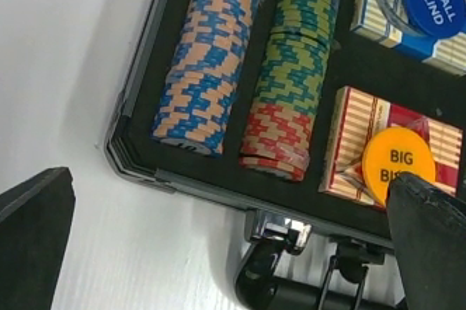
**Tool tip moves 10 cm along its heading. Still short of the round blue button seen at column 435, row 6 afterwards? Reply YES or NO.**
YES

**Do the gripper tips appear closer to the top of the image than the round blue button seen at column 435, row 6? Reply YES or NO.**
NO

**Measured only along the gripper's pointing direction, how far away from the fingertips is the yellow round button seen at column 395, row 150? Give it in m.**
0.108 m

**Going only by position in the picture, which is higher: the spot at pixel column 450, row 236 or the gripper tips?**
the gripper tips

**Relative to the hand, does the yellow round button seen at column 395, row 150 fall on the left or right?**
right

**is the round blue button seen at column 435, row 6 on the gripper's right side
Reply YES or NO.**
YES

